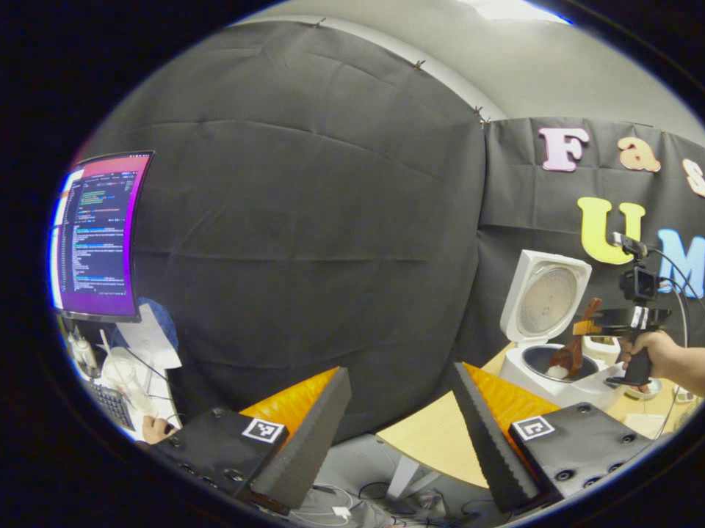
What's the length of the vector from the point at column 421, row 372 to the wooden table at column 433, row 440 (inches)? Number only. 28.6
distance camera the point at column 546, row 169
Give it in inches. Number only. 31.5
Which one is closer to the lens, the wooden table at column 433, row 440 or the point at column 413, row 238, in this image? wooden table at column 433, row 440
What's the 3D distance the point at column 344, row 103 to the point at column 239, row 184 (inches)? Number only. 19.0
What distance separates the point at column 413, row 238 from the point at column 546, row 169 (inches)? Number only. 34.0
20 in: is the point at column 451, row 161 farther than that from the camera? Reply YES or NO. YES
